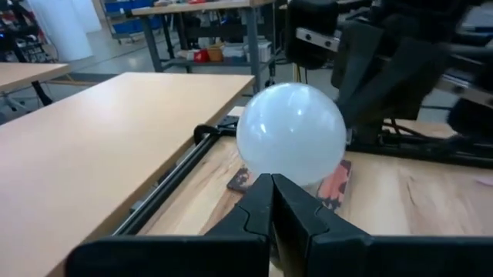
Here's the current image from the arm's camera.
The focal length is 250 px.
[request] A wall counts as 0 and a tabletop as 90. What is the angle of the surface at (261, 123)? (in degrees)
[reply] 46 deg.
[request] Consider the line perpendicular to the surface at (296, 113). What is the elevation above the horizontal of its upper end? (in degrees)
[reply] 59 deg.
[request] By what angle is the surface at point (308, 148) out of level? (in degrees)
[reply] 58 deg.
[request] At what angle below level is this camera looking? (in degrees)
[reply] 32 deg.
